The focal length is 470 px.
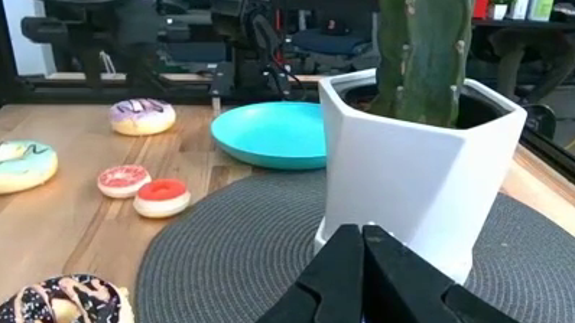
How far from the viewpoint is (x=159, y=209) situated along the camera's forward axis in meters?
0.43

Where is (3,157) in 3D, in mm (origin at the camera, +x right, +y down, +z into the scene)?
(-282, -4, 484)

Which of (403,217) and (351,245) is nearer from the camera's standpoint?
(351,245)

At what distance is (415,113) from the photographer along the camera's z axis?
304mm

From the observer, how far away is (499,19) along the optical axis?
7.056 feet

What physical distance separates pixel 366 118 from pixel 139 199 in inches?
9.68

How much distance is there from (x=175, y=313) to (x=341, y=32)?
285.4 centimetres

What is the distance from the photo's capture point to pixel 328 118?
322 mm

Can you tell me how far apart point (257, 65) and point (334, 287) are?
68.2cm

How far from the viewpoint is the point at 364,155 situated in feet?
0.99

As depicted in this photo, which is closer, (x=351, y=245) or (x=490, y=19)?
(x=351, y=245)

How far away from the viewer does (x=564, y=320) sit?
1.032 feet

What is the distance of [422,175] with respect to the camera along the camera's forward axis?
0.29 metres

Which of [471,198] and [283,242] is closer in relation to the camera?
[471,198]

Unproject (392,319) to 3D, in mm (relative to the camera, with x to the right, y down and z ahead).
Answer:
(17, 25, 74)

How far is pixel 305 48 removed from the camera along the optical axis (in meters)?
2.91

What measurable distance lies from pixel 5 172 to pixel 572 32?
108.89 inches

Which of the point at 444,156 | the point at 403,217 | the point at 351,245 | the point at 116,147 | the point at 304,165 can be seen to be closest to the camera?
the point at 351,245

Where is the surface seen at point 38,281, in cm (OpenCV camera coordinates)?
(-18.4, 9.0, 35.8)

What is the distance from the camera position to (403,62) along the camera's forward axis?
293 mm

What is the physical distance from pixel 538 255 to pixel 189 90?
0.56m

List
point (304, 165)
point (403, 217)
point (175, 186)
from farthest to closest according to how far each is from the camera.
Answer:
point (304, 165) → point (175, 186) → point (403, 217)

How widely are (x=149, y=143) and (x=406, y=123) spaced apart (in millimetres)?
409
